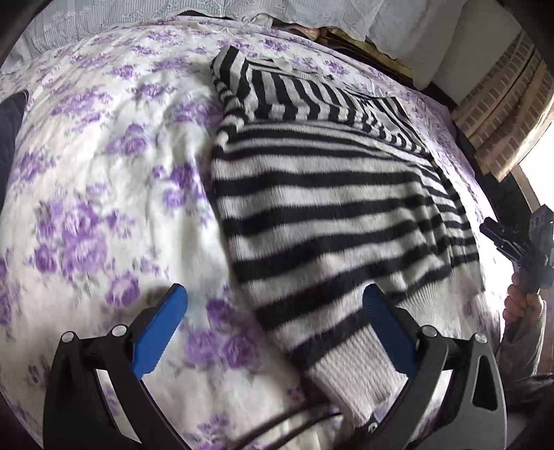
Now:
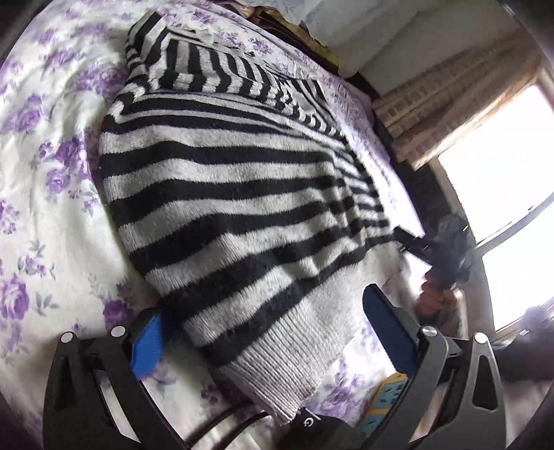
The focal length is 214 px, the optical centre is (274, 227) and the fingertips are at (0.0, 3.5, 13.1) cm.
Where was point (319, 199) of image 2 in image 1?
[409, 218]
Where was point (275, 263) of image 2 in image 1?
[367, 278]
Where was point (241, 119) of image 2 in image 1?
[335, 146]
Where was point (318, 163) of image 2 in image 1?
[407, 183]
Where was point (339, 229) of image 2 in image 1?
[427, 247]
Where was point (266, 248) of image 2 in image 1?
[361, 264]
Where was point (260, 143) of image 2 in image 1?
[354, 168]
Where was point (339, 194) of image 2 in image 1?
[428, 212]
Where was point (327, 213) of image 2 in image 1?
[416, 231]
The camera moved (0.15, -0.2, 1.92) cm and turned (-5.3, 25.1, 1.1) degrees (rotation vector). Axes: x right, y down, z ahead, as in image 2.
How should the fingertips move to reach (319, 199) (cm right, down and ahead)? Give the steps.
In image 1: (409, 218)
Lens distortion: too large to triangulate
Estimated depth ≈ 19.7 cm
Right of the camera ≈ 4.3 cm
Down from the camera ≈ -2.7 cm
Offset = (right, down, depth) - fingertips = (4.3, -2.7, 19.7) - (0.0, 3.5, 13.1) = (4.3, -6.2, 6.6) cm
Between the fingers? no
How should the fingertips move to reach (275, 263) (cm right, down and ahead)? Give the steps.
In image 1: (367, 278)
Lens distortion: too large to triangulate
Estimated depth ≈ 13.2 cm
Right of the camera = (x - centre x) * depth / focal length = (275 - 274) * 13.2 / 214 = 0.1 cm
Down from the camera = (y - centre y) * depth / focal length = (263 - 227) * 13.2 / 214 = 2.2 cm
Offset = (right, down, depth) - fingertips = (0.1, 2.2, 13.2) - (0.0, 3.5, 13.1) = (0.1, -1.3, 0.1) cm
Between the fingers? maybe
